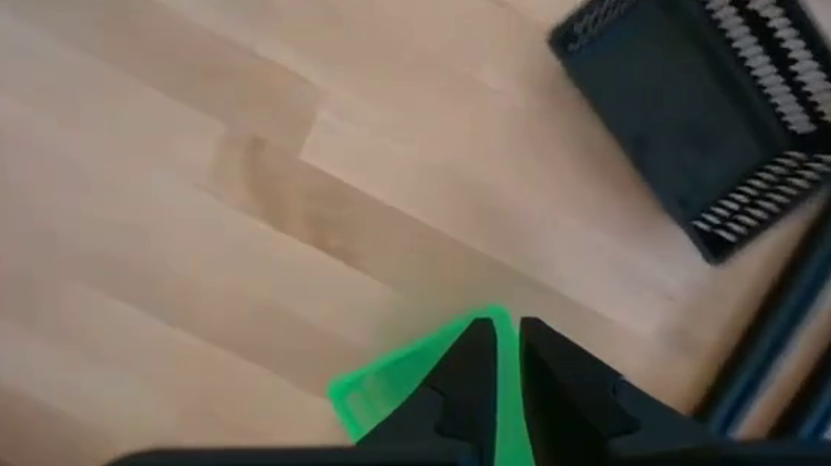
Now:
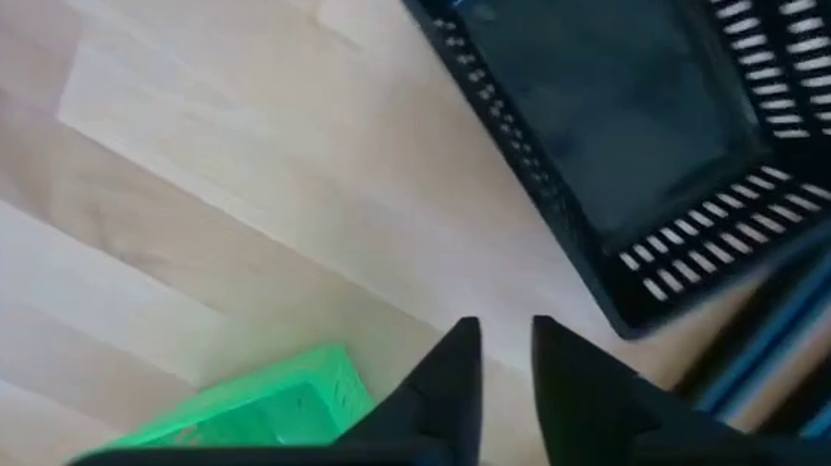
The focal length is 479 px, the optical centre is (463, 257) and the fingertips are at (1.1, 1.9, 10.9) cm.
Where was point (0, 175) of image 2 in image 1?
[254, 199]
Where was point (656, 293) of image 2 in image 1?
[728, 237]
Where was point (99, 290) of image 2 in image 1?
[311, 279]
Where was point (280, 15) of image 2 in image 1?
[450, 77]
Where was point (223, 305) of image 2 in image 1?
[396, 283]
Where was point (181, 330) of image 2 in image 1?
[364, 306]
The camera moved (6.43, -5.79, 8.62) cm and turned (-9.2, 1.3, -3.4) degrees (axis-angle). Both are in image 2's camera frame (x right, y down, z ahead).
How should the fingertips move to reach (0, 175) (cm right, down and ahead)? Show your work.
Match in image 1: (254, 199)
Lens distortion: small
Corrected for the turn = (254, 199) rotated by (9.2, -1.3, 3.4) degrees = (240, 104)
Shift in x = 240 − 0 = 240 px
Pixels from centre = 240 − 463 = -223 px
Depth = (focal length × move right − pixels from centre × move ahead) / shift = (479 × 6.43 − (-223) × 8.62) / 240 = (3079.97 − (-1922.26)) / 240 = 5002.23 / 240 = 20.8 cm
Right of the camera ≈ -20.4 cm
Down from the camera ≈ -3.6 cm
From the fingertips = (right, down, depth) − fingertips = (-20.4, -3.6, 20.8) − (1.1, 1.9, 10.9) = (-21.5, -5.5, 9.9) cm
Between the fingers? no
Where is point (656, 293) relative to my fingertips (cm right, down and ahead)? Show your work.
Match in image 1: (728, 237)
Lens distortion: small
Corrected for the turn = (728, 237) rotated by (9.2, -1.3, 3.4) degrees = (721, 175)
Shift in y = 175 − 293 = -118 px
Pixels from centre = 175 − 257 = -82 px
Depth = (focal length × move down − pixels from centre × move ahead) / shift = (479 × (-5.79) − (-82) × 8.62) / (-118) = (-2773.41 − (-706.84)) / (-118) = -2066.57 / (-118) = 17.5 cm
Right of the camera = (x − centre x) × depth / focal length = (656 − 463) × 17.5 / 479 = 7.1 cm
Down from the camera = (y − centre y) × depth / focal length = (293 − 257) × 17.5 / 479 = 1.3 cm
From the fingertips = (right, down, depth) − fingertips = (7.1, 1.3, 17.5) − (1.1, 1.9, 10.9) = (6.0, -0.6, 6.6) cm
Between the fingers? no
